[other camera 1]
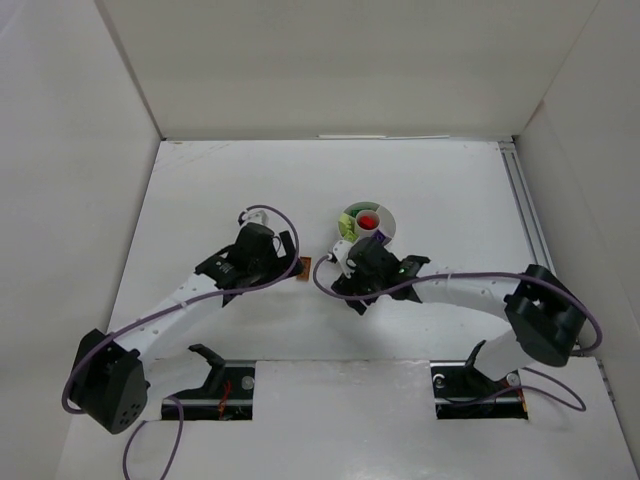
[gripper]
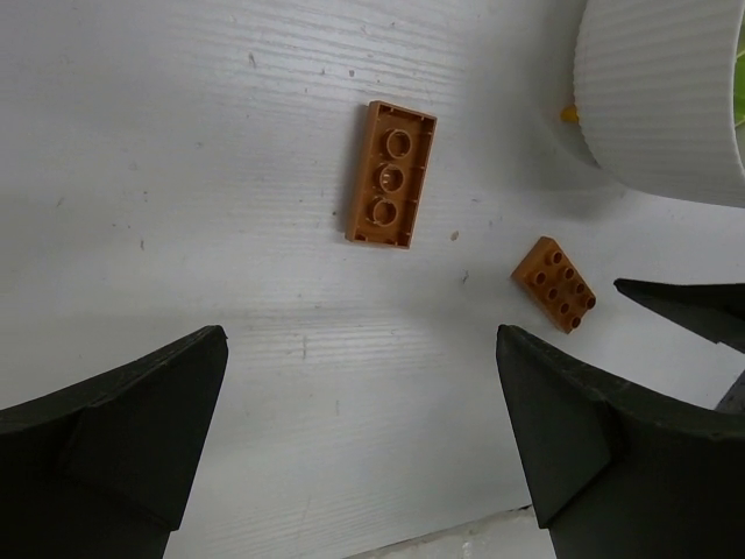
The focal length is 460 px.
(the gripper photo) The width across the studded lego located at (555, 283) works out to 32 millimetres.
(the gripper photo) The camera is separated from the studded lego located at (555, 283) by 279 millimetres.
